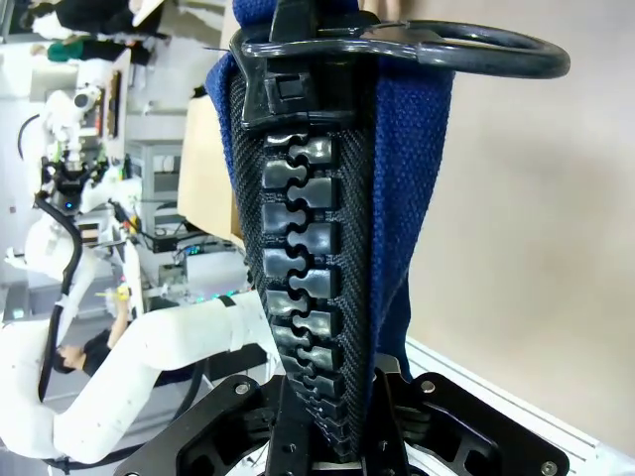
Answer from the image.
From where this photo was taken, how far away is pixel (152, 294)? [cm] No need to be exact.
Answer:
208
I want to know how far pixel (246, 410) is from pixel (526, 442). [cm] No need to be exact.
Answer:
8
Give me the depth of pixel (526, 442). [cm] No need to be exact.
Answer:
7
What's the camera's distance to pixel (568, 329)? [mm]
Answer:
287
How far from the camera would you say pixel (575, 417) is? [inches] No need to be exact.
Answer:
11
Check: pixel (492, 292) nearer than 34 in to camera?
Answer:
yes
